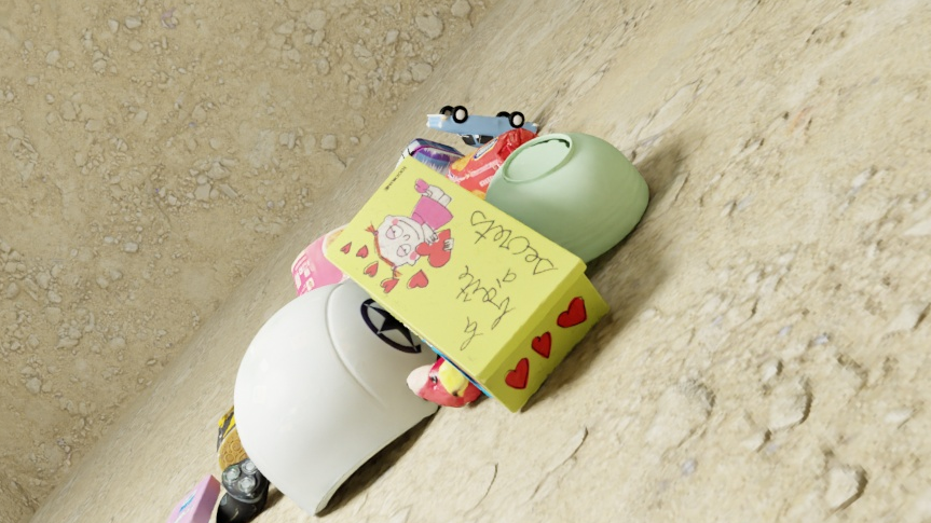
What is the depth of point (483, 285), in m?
0.774
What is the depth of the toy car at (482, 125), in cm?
135.8
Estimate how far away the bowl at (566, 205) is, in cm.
88.1
